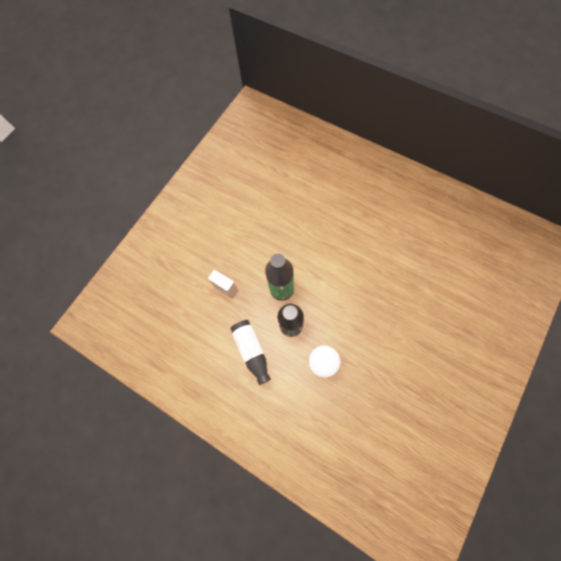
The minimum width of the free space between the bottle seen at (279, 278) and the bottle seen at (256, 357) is 8.2 centimeters.
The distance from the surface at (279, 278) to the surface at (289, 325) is 10.0 centimeters.
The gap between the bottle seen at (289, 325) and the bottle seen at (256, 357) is 5.7 centimeters.
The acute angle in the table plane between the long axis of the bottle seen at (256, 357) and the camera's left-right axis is 65°.
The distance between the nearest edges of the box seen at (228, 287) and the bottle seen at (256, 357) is 7.0 centimeters.
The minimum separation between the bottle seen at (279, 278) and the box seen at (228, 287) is 7.6 centimeters.
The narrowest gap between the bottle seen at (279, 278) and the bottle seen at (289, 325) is 3.3 centimeters.
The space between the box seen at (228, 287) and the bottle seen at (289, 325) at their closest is 12.6 centimeters.
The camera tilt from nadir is 19°.
